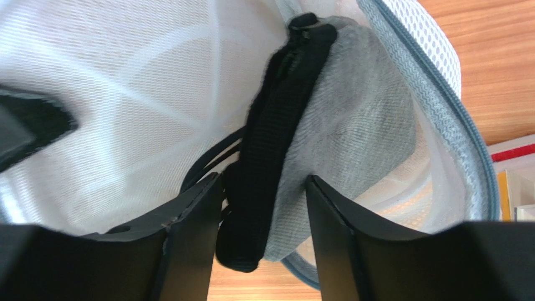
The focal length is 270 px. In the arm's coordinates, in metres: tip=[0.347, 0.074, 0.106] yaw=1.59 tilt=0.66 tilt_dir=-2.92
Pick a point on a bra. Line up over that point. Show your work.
Bra: at (278, 119)
Spot straight below the gripper: (262, 180)
Gap right in the picture ≈ 0.011 m
Gap up in the picture ≈ 0.037 m
Picture right, in the arm's axes = (cos(yaw), sin(yaw)) = (cos(1.59), sin(1.59)) = (-0.019, 1.000)
Picture up, in the arm's axes = (-sin(yaw), cos(yaw)) = (-1.000, -0.019)
Move = gap right * picture right + gap up * picture up = 0.011 * (-0.019, 1.000) + 0.037 * (-1.000, -0.019) = (-0.037, 0.010) m
Target = tip + move = (0.347, 0.074) + (-0.037, 0.010) = (0.310, 0.084) m
Length of the move = sqrt((-0.037)^2 + 0.010^2) = 0.038 m
Lined up before the move (within 0.02 m)? 0.038 >= 0.02, so no
